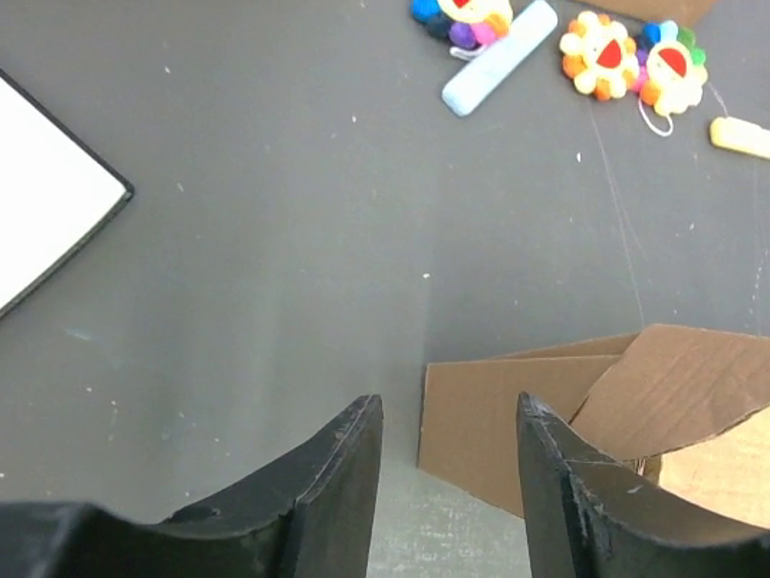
1. which direction should the gripper slide sideways so it gets closer to the box at (767,430)?
right
2. Would moving the flower toy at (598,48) left or right bring it to the horizontal centre of the image?
left
3. Imagine the robot picked up the box at (767,430) and placed it at the flower toy. Would it have moved the object closer to the camera or farther from the camera?
farther
4. The box at (767,430) remains still. In the picture, must the flower toy travel down or up to get to it?
down
